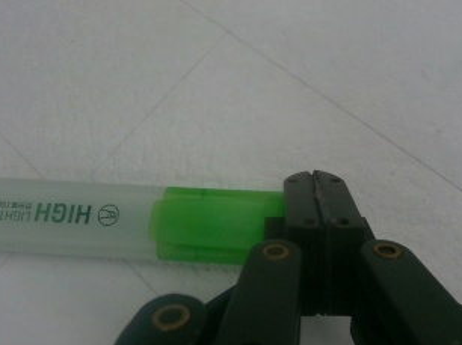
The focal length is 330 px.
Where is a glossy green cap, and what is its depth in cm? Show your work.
Pixel: (207, 222)
Opposite edges: (215, 261), (218, 190)
Span in pixels = √((218 - 215)² + (261 - 190)²) = 71 px
Physical span ≈ 1.9 cm
Distance from the camera = focal length · physical span / span in pixels = 330 · 1.9 / 71 = 8.8 cm
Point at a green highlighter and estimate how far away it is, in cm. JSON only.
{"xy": [145, 222], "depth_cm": 9.7}
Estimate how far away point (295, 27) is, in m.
0.13
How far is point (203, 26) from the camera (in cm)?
13.8
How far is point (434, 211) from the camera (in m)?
0.11
